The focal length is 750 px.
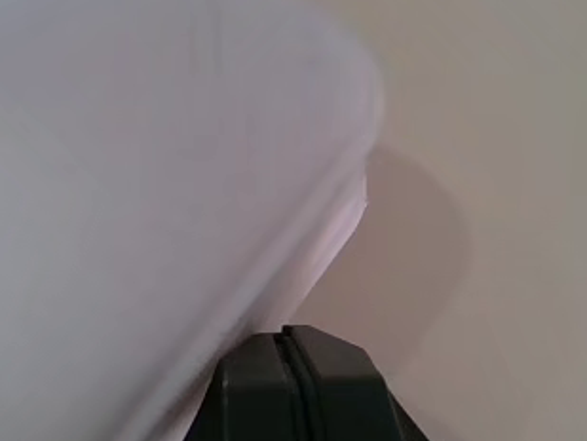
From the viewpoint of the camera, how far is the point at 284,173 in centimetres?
9.2

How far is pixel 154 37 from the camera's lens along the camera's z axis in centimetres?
10.1

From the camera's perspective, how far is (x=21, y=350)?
0.251ft

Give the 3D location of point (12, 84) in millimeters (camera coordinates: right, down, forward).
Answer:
(-37, -18, 96)

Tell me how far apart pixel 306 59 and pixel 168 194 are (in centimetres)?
2.8

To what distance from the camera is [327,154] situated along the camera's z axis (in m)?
0.095

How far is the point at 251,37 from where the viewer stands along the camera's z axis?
10.2 cm

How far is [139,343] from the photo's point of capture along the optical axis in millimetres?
79

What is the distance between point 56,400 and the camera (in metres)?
0.074

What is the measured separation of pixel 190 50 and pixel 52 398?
49 mm

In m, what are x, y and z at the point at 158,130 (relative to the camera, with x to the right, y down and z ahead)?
(-0.017, -0.011, 0.093)

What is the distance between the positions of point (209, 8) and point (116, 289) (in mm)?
44

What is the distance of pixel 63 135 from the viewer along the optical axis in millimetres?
92

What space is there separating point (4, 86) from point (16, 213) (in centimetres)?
2.0

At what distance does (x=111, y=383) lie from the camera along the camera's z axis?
0.250ft

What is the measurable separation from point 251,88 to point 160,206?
2.1 cm

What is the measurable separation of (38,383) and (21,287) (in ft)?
0.038

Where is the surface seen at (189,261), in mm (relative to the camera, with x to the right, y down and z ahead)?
(-12, 5, 84)
